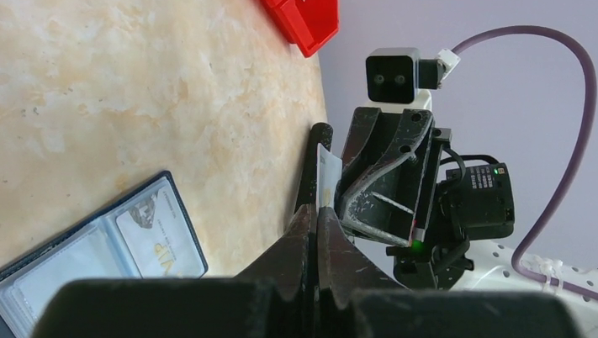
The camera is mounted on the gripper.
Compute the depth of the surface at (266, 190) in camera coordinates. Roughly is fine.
0.48 meters
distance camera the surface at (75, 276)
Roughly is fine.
0.23 meters
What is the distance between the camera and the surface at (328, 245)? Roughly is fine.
0.10 meters
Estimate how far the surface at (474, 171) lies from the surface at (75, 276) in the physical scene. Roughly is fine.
0.31 meters
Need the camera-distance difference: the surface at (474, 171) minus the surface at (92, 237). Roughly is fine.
0.08 meters
